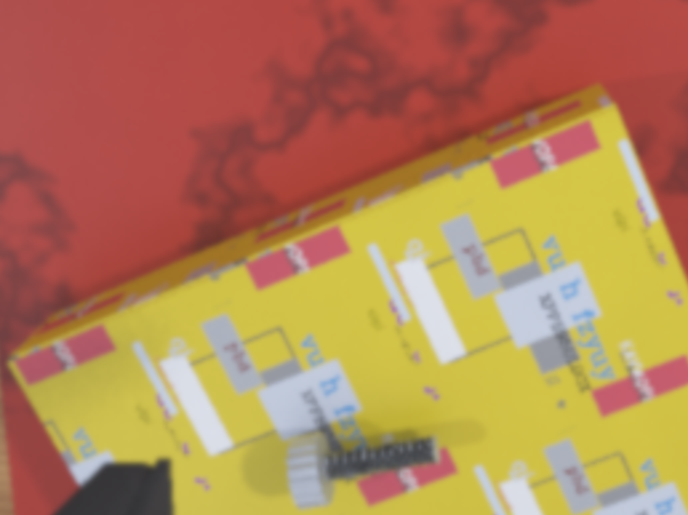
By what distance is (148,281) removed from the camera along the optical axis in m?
0.307

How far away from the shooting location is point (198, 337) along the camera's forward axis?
285mm

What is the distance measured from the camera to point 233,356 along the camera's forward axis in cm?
28.6

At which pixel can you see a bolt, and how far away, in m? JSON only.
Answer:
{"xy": [329, 465], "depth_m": 0.280}

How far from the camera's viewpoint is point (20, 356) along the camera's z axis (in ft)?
0.967

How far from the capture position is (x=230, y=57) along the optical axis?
291 millimetres

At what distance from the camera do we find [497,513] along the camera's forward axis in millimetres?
293

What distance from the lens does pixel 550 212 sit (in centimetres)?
26.2

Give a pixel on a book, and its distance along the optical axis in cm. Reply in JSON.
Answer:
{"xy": [390, 337], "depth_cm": 27.9}
